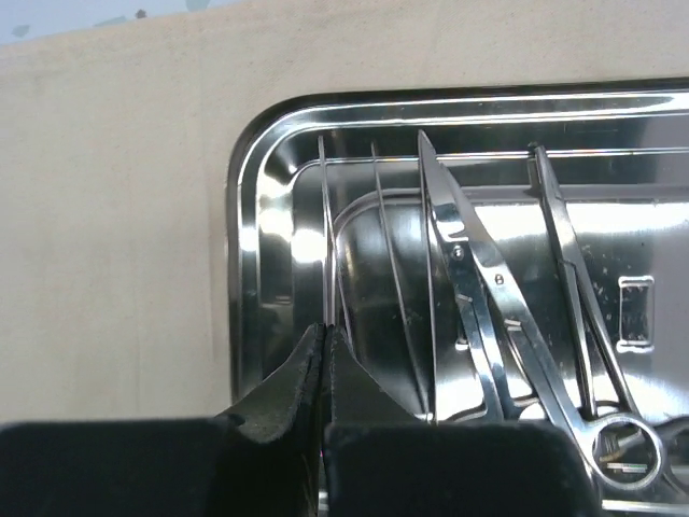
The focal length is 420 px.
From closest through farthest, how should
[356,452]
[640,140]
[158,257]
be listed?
1. [356,452]
2. [640,140]
3. [158,257]

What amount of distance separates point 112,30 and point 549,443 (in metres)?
0.21

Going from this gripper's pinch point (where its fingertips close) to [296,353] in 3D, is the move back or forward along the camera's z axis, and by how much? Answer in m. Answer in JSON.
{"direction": "back", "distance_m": 0.037}

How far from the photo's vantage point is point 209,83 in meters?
0.17

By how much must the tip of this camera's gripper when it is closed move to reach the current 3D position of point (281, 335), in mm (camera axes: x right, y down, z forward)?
(-20, 5, 20)

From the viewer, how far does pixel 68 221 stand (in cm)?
17.7

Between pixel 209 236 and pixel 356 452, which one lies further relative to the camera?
pixel 209 236

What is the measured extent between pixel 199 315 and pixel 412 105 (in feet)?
0.39

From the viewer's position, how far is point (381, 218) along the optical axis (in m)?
0.16

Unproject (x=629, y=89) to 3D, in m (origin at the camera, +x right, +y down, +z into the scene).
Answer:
(0.101, -0.062, 0.150)

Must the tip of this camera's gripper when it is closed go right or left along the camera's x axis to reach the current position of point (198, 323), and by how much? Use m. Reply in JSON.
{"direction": "left", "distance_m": 0.055}

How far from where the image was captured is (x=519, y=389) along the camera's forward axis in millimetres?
158

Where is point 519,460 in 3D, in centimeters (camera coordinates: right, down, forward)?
(1.3, 1.5, 3.1)

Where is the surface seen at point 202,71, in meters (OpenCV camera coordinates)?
(-0.060, -0.077, 0.169)

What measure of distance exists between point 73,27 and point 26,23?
2.2 centimetres

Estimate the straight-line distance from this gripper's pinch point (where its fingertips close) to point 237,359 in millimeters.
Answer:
46

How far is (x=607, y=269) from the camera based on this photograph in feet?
0.51

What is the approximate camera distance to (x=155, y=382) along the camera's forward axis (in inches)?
6.90

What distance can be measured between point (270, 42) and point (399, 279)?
10.7 cm

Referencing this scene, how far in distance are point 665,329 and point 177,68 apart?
8.46 inches

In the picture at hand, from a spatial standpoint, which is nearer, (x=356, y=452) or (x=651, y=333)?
(x=356, y=452)

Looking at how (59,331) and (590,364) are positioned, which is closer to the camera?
(590,364)

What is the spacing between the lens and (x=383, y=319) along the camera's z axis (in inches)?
6.46

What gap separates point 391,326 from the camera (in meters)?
0.16

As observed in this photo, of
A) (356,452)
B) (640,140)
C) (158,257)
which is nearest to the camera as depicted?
(356,452)

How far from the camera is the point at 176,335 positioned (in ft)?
0.57

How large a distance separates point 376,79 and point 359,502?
15.9 cm
